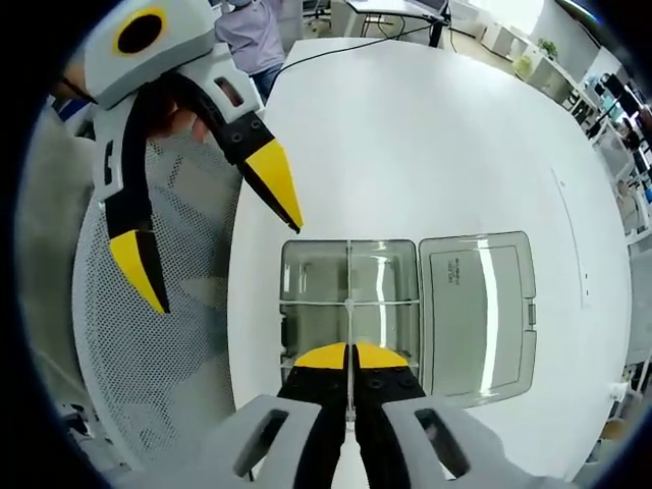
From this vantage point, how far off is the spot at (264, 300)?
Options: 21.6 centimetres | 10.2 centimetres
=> 21.6 centimetres
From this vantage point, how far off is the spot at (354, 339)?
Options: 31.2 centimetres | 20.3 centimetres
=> 20.3 centimetres
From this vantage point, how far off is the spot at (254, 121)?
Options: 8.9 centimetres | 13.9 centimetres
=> 8.9 centimetres
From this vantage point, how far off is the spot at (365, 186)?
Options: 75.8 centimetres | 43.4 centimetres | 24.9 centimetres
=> 24.9 centimetres
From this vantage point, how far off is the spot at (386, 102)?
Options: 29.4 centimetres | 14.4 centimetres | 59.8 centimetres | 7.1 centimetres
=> 29.4 centimetres
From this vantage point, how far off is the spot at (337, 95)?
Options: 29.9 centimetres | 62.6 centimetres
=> 29.9 centimetres
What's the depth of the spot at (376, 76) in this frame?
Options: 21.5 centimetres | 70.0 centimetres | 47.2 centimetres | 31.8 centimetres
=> 31.8 centimetres
